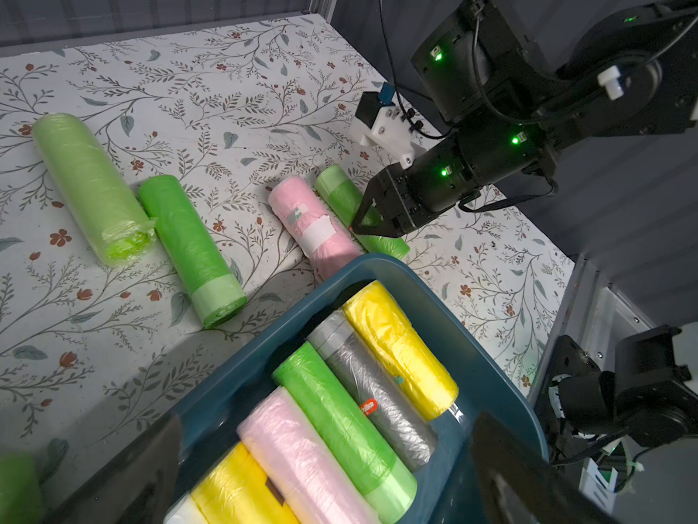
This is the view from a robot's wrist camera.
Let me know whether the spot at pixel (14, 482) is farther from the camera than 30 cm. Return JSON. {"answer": false}
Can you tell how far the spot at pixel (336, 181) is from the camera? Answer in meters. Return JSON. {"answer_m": 0.376}
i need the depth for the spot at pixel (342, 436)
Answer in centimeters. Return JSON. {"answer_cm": 24.2}
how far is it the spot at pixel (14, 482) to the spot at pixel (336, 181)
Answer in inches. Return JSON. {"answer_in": 14.1}
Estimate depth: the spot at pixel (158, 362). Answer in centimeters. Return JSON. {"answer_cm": 24.4}
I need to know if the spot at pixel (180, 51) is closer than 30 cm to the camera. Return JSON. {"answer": false}
